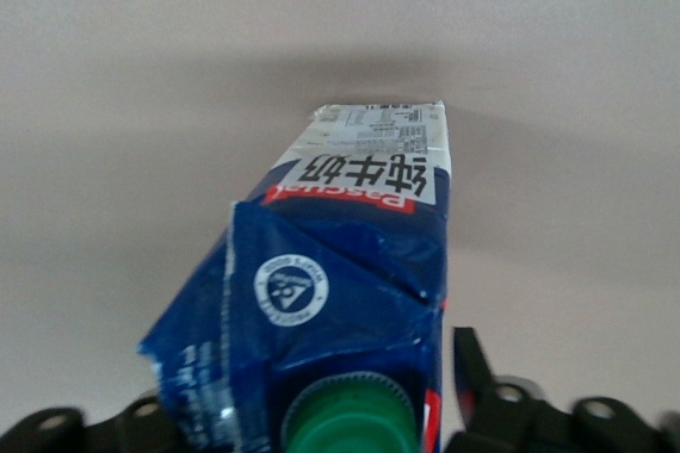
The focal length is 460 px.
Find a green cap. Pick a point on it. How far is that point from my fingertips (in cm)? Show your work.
Where the fingertips would meet: at (354, 345), depth ~ 16.4 cm
Green cap: at (353, 433), depth ~ 9.0 cm
Ahead = object depth - fingertip depth = 9.0 - 16.4 = -7.4 cm
Right of the fingertips ~ 0.5 cm
Down from the fingertips ~ -0.9 cm
Straight-line distance = sqrt(ahead**2 + right**2 + down**2) = sqrt((-7.4)**2 + 0.5**2 + (-0.9)**2) = 7.5 cm
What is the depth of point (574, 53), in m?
0.25
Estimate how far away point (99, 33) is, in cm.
26.9
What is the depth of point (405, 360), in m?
0.10
